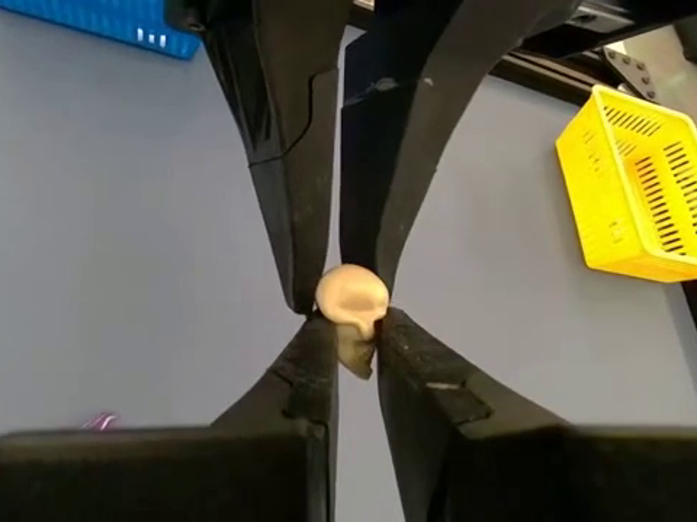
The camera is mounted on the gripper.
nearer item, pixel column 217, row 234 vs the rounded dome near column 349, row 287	rounded dome near column 349, row 287
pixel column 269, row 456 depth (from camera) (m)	0.03
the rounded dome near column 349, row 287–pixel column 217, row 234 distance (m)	0.19
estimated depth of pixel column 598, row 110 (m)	0.39
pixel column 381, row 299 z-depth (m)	0.10
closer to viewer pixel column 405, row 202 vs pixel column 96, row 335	pixel column 405, row 202
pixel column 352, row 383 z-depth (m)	0.27
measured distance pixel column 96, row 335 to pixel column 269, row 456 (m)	0.22
